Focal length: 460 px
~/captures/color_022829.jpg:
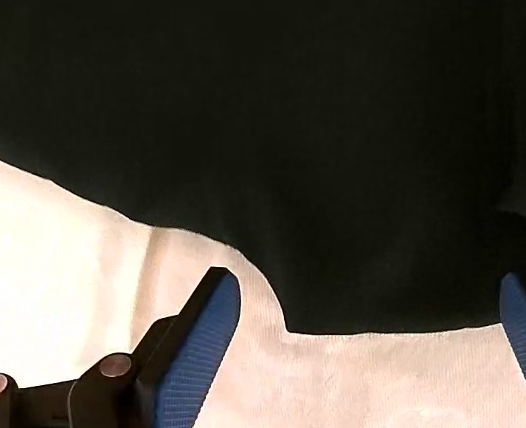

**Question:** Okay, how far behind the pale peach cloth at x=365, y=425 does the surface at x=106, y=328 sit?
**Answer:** 4.2 cm

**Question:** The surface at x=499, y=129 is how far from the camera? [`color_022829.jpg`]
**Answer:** 11.9 cm

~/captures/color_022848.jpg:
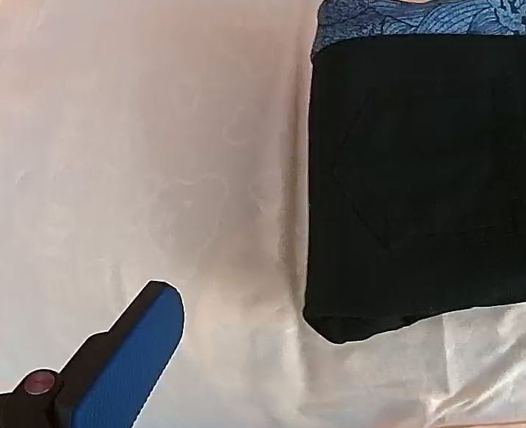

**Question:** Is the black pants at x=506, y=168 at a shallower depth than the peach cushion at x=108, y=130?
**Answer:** yes

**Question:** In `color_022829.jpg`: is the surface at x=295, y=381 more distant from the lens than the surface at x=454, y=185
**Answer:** yes

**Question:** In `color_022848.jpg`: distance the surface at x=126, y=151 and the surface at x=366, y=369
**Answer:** 24.7 cm

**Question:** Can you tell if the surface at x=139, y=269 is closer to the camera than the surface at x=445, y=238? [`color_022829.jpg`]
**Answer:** no

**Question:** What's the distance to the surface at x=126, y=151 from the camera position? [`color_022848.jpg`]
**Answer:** 35.8 cm

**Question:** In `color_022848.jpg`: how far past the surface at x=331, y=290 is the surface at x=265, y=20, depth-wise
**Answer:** 11.2 cm

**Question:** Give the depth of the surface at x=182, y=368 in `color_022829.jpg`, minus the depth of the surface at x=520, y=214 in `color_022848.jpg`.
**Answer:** -12.8 cm

